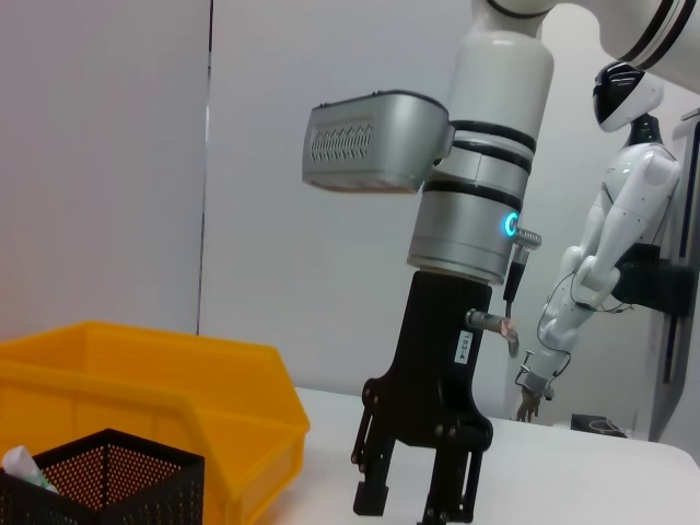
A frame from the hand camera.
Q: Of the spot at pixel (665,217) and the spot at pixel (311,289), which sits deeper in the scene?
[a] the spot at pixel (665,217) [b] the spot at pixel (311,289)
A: a
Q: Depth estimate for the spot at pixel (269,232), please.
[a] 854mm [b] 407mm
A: a
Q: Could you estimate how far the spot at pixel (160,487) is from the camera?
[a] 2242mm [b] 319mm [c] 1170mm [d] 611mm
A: b
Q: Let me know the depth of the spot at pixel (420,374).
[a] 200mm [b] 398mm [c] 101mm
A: b
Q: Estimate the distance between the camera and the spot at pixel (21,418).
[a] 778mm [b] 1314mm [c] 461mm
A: c
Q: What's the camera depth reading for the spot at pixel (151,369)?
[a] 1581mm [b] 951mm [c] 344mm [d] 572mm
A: d
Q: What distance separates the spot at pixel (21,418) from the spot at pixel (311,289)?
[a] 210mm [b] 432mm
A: b
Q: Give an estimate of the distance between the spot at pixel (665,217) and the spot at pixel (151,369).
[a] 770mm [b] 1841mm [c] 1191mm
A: b
